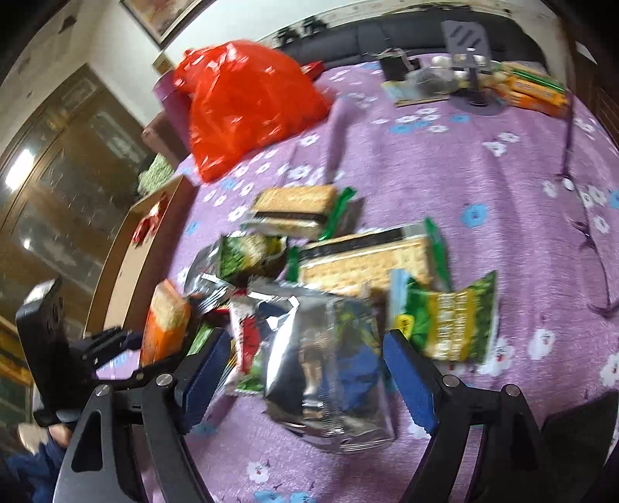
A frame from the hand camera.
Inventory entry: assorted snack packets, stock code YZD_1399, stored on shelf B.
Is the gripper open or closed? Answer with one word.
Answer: Open
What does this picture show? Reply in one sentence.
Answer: A gripper with black and blue fingers reaches over a table with a purple floral cloth, on which lie several snack packets, a cardboard box and a red plastic bag.
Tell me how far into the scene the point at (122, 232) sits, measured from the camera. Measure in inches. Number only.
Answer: 16.0
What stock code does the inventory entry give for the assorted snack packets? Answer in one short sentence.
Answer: The stock code is YZD_1399.
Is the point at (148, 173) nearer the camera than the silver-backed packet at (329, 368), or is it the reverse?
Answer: silver-backed packet at (329, 368)
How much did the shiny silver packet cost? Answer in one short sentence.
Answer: I can't tell its price from the photo.
